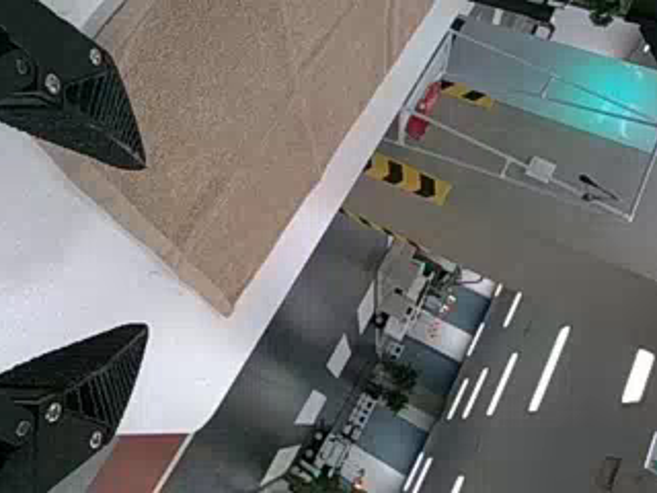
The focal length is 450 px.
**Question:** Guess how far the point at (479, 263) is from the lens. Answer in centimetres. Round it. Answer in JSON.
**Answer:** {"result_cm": 280}

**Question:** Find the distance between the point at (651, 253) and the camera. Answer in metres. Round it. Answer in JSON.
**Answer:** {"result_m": 2.11}

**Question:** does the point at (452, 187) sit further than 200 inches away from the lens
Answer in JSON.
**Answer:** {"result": false}

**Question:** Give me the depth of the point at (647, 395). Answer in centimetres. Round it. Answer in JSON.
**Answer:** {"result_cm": 348}

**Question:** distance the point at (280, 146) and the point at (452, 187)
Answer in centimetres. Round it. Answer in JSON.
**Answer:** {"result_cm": 203}

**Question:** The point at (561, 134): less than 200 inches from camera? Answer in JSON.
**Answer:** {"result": true}

